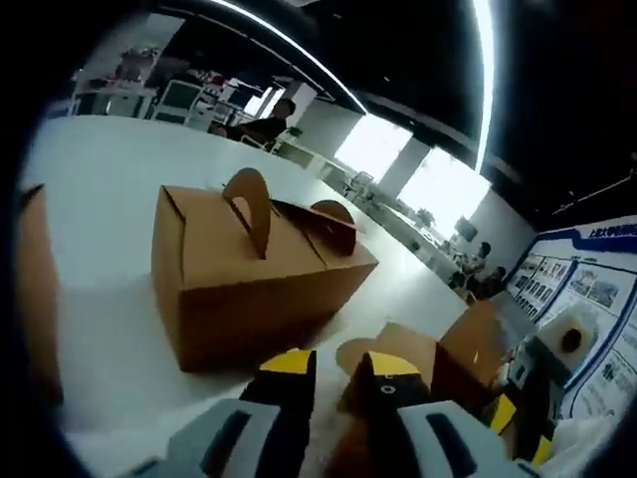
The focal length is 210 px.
Input: The closed box at 250,274 is how far from the camera in cm? Leave out the unit.
Output: 9.5
Input: The spot at pixel 364,167 is how far from the camera in cm? Leave out the unit.
Output: 453.6
Input: The spot at pixel 435,281 is how far from the camera in cm? Leave out the unit.
Output: 67.8
Input: The spot at pixel 186,267 is how far from the camera in cm? Leave out the unit.
Output: 7.3
Input: The spot at pixel 189,359 is how far from the camera in cm? Leave out the unit.
Output: 9.5
